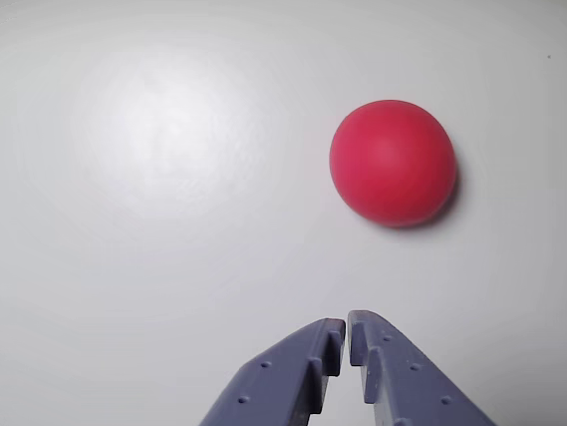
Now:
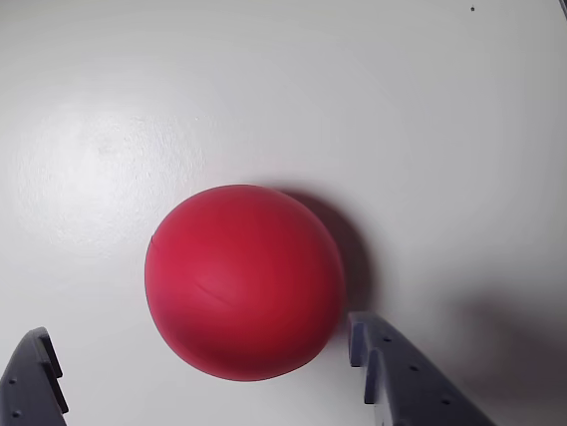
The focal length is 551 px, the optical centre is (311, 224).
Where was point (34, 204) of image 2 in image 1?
[233, 102]
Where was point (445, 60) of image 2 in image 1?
[535, 97]
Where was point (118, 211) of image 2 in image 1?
[301, 126]
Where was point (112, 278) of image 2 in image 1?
[281, 170]
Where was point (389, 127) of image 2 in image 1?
[492, 127]
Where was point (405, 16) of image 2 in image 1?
[516, 64]
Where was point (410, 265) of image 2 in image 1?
[485, 217]
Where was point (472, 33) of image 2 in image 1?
[554, 86]
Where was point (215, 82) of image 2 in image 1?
[392, 65]
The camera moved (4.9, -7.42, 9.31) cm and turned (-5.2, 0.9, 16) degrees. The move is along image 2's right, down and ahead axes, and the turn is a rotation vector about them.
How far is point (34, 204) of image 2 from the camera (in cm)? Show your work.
In image 1: (233, 102)
Lens distortion: too large to triangulate
Depth by eye ~ 21.2 cm
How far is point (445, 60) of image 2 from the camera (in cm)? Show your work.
In image 1: (535, 97)
Lens distortion: too large to triangulate
Depth by eye ~ 20.1 cm
